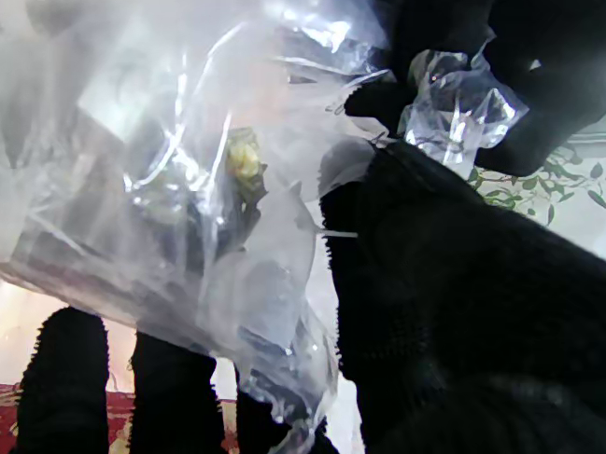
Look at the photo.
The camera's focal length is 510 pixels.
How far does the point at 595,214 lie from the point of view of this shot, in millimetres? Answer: Approx. 662 millimetres.
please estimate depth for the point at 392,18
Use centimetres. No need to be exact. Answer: Approx. 14 centimetres.
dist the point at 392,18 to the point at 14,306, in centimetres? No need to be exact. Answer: Approx. 27 centimetres.
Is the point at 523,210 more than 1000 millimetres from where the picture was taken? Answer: No.
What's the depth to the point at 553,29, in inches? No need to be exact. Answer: Approx. 6 inches.
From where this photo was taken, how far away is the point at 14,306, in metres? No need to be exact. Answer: Approx. 0.29 metres.
